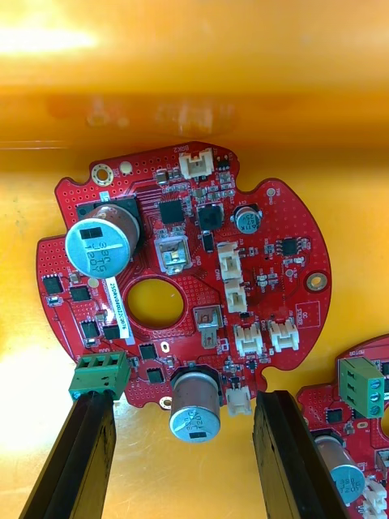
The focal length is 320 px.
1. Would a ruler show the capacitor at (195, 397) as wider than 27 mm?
no
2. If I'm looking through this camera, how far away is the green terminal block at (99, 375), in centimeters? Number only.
10.3
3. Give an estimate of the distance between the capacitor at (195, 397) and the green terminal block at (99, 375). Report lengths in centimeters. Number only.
3.2
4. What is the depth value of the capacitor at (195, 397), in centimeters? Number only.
10.3
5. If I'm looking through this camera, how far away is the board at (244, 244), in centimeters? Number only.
10.3
